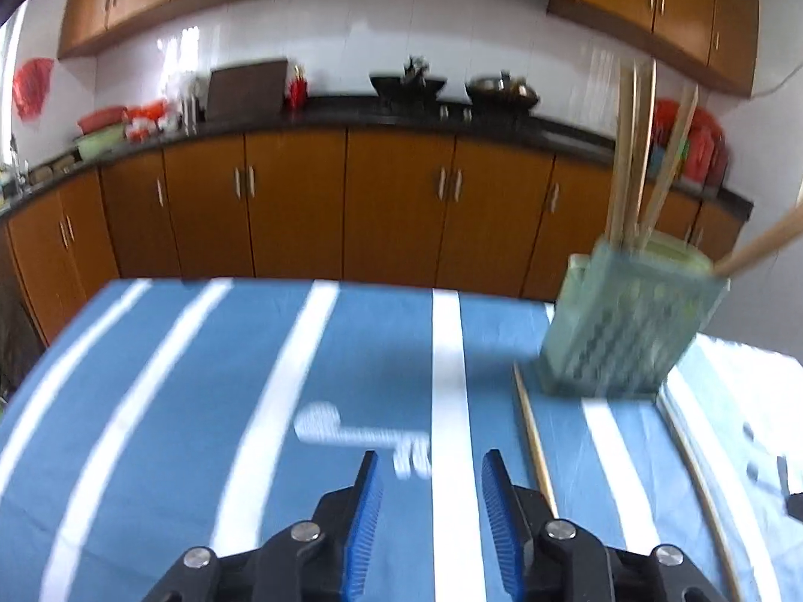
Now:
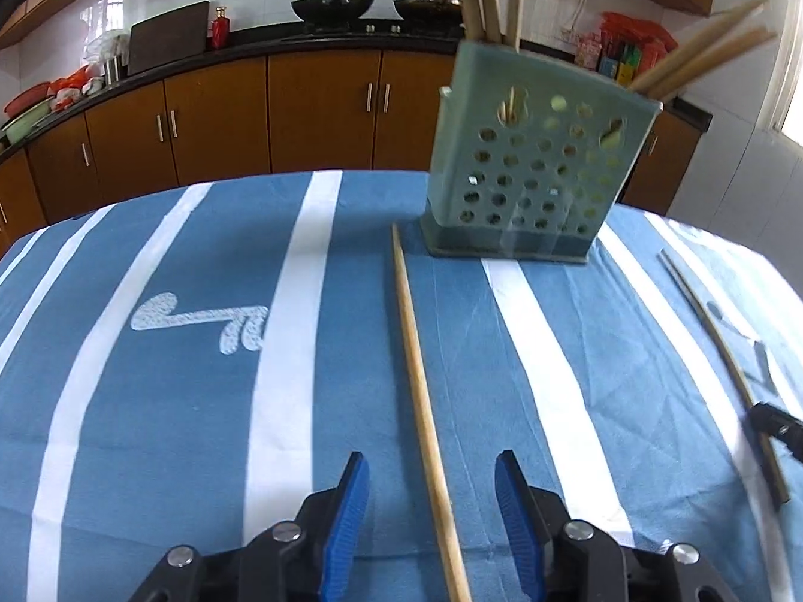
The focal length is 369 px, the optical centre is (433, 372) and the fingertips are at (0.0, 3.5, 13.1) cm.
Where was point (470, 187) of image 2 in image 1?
[584, 350]
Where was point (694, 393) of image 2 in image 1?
[725, 508]
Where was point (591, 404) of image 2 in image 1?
[656, 520]
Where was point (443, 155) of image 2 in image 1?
[567, 322]
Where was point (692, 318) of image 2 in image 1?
[731, 441]
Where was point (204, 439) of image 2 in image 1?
[385, 555]
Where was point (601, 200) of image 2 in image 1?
[675, 356]
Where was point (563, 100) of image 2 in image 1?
[663, 286]
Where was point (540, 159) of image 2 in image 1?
[638, 330]
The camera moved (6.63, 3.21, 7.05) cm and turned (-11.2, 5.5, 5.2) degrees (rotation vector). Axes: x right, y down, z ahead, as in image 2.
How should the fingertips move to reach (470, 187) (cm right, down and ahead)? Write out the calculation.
In image 1: (584, 350)
Lens distortion: too large to triangulate
Depth ≈ 20.2 cm
Right of the camera ≈ 2.2 cm
Down from the camera ≈ -11.2 cm
From the fingertips = (right, down, depth) − fingertips = (2.2, -11.2, 20.2) − (0.0, 3.5, 13.1) = (2.2, -14.7, 7.1) cm
Between the fingers? no
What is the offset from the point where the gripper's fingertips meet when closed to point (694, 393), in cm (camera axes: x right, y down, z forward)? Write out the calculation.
In image 1: (725, 508)
Lens distortion: too large to triangulate
Depth ≈ 19.7 cm
Right of the camera ≈ 17.1 cm
Down from the camera ≈ 1.3 cm
From the fingertips = (right, down, depth) − fingertips = (17.1, 1.3, 19.7) − (0.0, 3.5, 13.1) = (17.1, -2.2, 6.6) cm
Between the fingers? no
